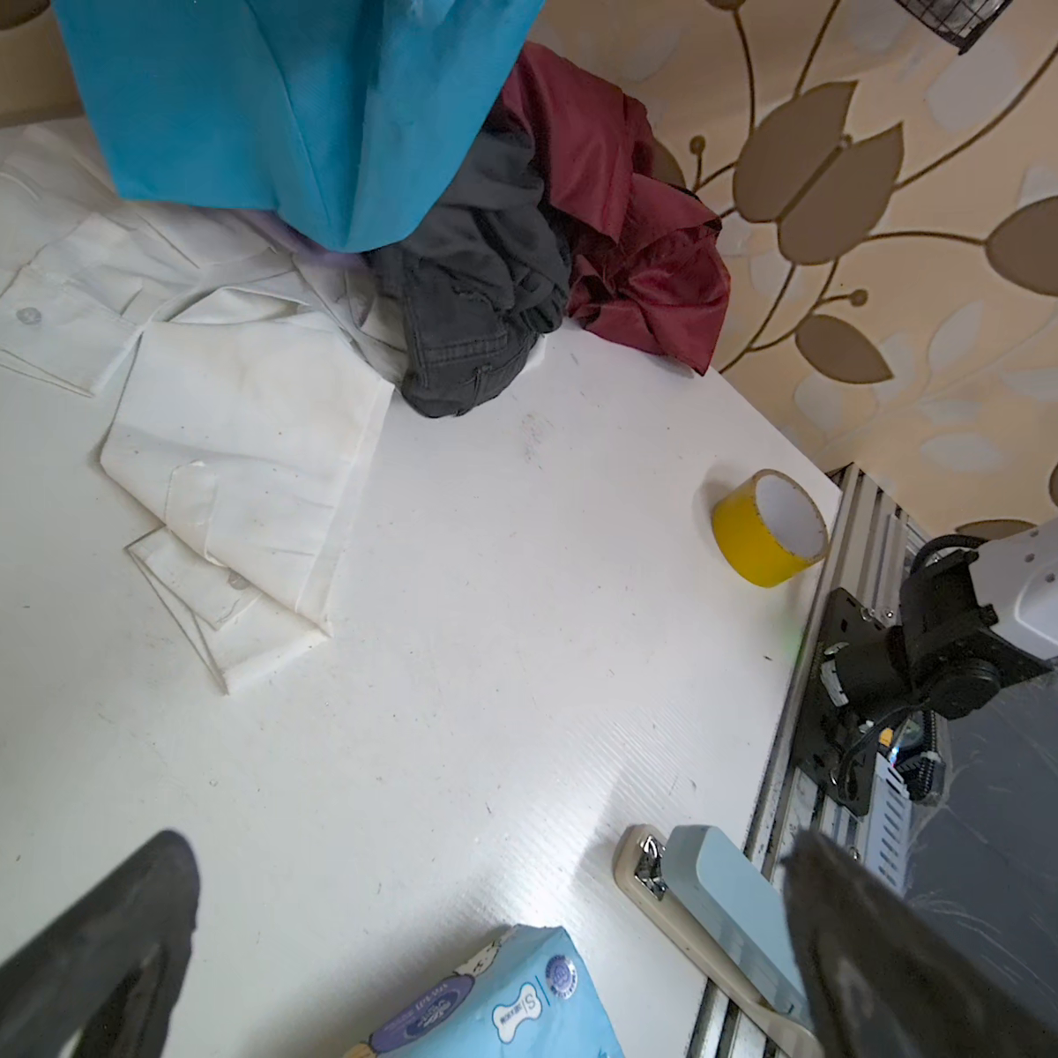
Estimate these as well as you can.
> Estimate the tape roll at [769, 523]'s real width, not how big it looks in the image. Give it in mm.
98 millimetres
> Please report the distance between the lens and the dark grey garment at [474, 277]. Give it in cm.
43.8 centimetres
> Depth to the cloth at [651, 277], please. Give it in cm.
59.2 centimetres
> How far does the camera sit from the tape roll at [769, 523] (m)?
0.507 metres
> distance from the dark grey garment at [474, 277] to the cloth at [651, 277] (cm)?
23.9 centimetres
